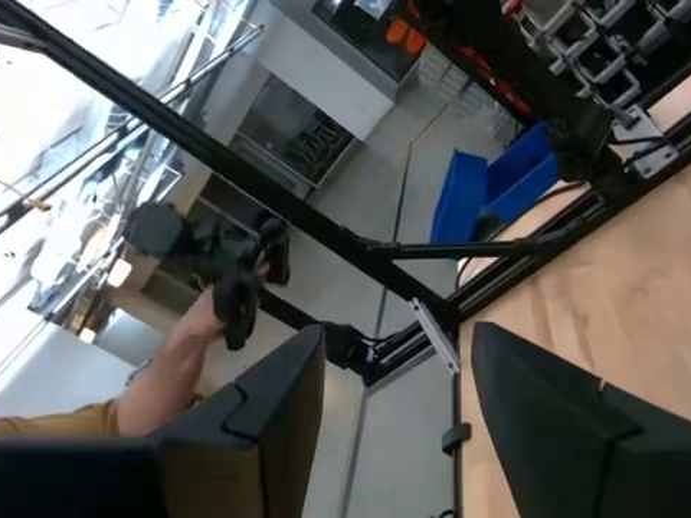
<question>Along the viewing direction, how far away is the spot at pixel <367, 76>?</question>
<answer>It's roughly 591.2 cm from the lens.</answer>
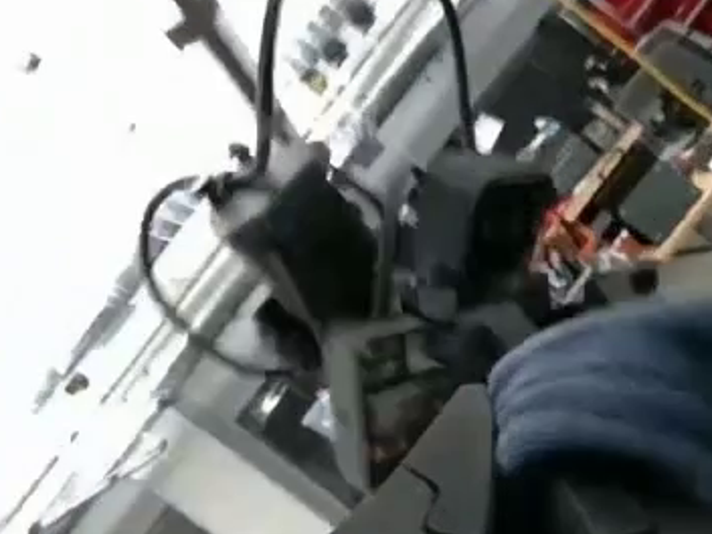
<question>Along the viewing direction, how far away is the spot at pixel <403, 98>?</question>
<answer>It's roughly 555.5 cm from the lens.</answer>
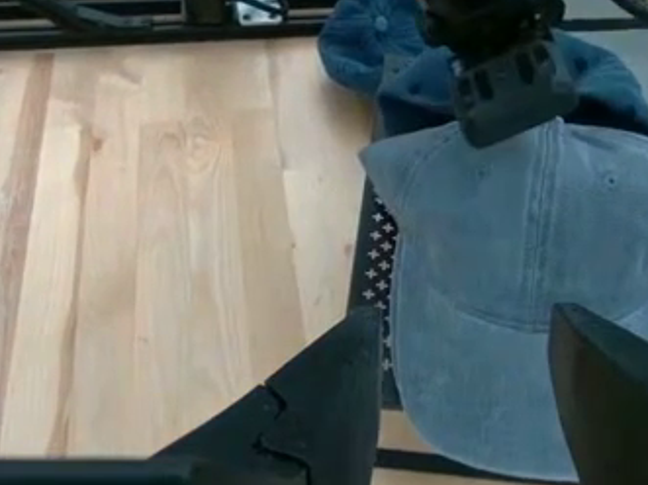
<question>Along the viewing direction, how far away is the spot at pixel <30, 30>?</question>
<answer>It's roughly 75.9 cm from the lens.</answer>
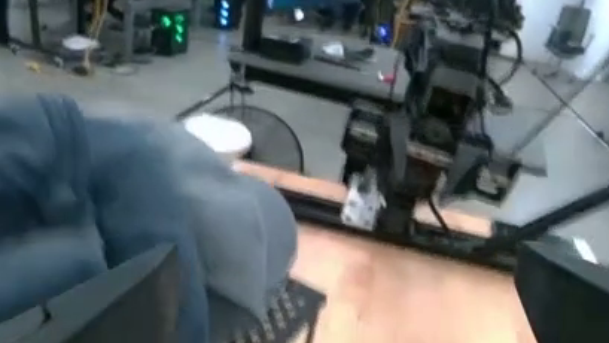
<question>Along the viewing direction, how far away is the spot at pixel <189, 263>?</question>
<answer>It's roughly 23.7 cm from the lens.</answer>
